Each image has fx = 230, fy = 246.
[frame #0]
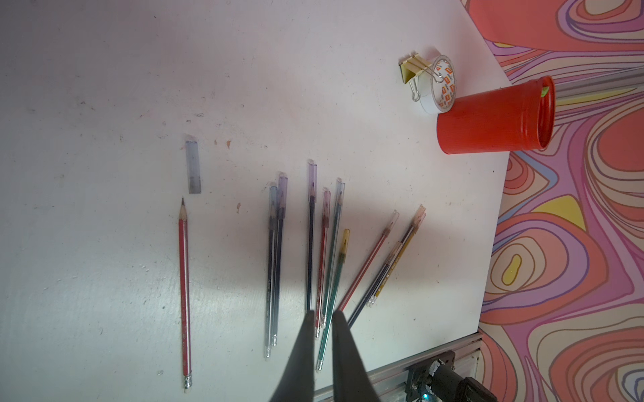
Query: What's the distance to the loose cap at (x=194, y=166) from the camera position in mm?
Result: 217mm
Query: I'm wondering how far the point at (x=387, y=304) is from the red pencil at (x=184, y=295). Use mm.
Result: 334mm
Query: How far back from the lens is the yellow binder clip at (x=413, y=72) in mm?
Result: 373mm
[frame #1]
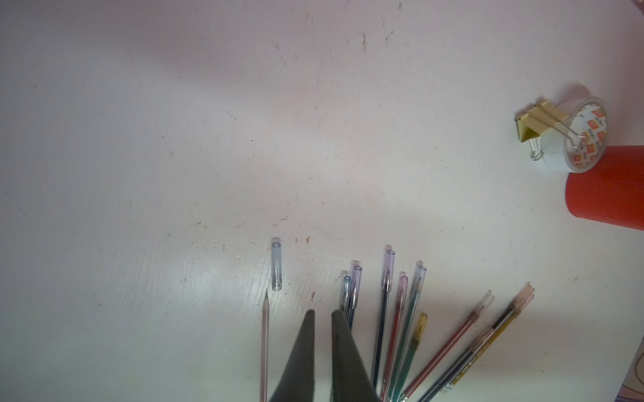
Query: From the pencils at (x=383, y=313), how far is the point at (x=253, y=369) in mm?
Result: 164mm
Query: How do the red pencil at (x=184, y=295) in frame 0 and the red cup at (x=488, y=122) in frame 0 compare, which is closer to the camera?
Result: the red pencil
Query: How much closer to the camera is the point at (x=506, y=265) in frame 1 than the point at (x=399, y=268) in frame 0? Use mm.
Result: 91mm
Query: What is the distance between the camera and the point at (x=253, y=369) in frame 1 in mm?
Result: 254mm
